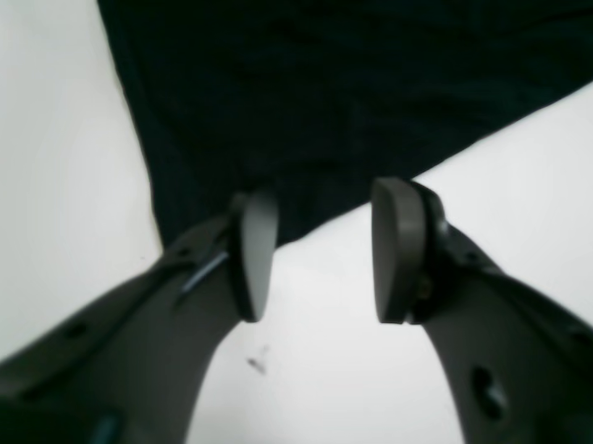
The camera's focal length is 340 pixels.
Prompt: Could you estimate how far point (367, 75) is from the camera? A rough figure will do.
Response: Approximately 22 centimeters

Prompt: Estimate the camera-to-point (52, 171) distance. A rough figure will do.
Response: Approximately 34 centimeters

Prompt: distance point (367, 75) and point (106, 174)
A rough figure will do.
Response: Approximately 23 centimeters

